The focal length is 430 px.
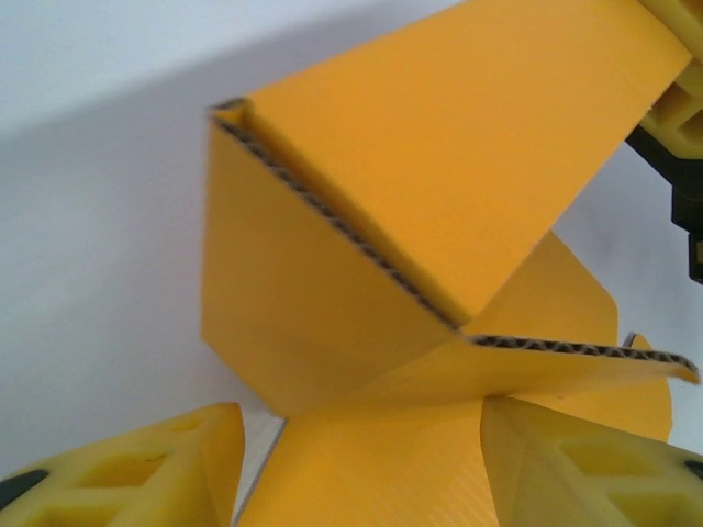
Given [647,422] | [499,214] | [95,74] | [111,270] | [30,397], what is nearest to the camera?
[499,214]

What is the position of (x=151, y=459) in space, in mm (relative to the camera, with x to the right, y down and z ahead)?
(-33, 33, 71)

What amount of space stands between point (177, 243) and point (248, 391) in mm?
60

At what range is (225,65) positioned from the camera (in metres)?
0.200

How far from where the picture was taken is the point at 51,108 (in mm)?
159

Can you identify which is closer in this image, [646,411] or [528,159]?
[528,159]

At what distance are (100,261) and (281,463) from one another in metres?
0.091

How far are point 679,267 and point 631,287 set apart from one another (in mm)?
62

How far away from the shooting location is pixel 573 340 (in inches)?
8.52

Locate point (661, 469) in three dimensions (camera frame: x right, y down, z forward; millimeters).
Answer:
(45, 30, 62)

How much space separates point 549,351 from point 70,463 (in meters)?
0.078

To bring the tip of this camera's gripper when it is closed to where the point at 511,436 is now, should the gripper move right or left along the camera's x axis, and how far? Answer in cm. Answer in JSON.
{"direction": "right", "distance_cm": 2.7}

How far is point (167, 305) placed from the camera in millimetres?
147

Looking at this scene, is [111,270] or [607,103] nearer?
[607,103]

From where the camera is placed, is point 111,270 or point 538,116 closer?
point 538,116

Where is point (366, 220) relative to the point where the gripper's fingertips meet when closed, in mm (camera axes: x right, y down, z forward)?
(0, -40, -35)

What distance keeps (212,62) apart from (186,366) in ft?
0.456

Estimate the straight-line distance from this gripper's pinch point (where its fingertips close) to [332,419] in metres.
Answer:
0.062

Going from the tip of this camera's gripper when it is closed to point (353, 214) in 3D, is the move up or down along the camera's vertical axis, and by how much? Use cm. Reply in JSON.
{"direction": "up", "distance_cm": 4.1}

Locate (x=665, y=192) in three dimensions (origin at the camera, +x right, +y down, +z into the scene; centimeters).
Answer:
(23.4, -5.2, 31.5)

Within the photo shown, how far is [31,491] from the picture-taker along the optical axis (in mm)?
61

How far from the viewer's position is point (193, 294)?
15.3 cm

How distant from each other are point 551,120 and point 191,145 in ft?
0.472

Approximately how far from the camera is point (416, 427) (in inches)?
6.42

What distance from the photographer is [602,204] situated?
0.277m

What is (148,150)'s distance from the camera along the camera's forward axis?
0.550ft

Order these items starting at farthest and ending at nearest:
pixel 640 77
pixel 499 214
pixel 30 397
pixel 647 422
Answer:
pixel 647 422 → pixel 30 397 → pixel 640 77 → pixel 499 214
